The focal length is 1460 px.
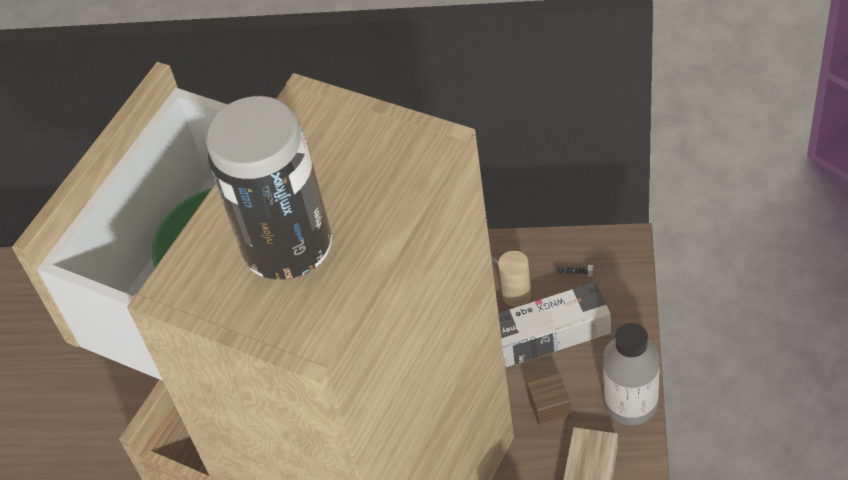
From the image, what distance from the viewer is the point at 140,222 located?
3.900 feet

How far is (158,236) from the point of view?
1.190 metres

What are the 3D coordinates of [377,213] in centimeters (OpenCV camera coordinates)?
(-3.3, -1.9, 103.9)

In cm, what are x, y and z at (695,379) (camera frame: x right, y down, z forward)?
(44.3, 22.8, 239.1)

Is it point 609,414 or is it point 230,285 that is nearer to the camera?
point 230,285

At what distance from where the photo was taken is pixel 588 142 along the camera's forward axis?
176.3 cm

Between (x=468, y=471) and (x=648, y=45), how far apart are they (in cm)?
56.1

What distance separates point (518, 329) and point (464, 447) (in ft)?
0.668

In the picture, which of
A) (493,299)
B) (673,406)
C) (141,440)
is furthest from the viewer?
(673,406)

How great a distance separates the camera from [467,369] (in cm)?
122.9

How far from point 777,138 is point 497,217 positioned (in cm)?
96.6

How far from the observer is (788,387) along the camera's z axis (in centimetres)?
236.3

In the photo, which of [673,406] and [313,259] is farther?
[673,406]

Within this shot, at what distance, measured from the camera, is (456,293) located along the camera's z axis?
3.746ft

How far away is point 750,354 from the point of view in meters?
2.407

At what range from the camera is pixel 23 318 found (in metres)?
1.586

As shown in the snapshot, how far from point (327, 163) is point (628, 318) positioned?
530 millimetres
